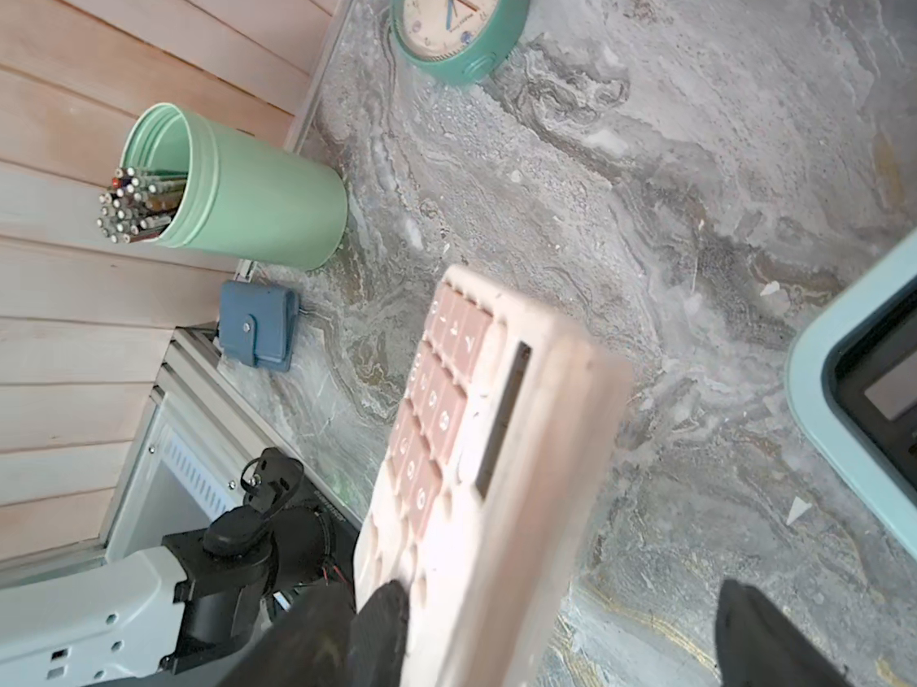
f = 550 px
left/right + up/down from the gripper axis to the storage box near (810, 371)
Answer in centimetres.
right 10.9 cm and down 3.4 cm

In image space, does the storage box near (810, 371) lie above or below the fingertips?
above

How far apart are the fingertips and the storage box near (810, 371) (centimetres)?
~16.9 cm

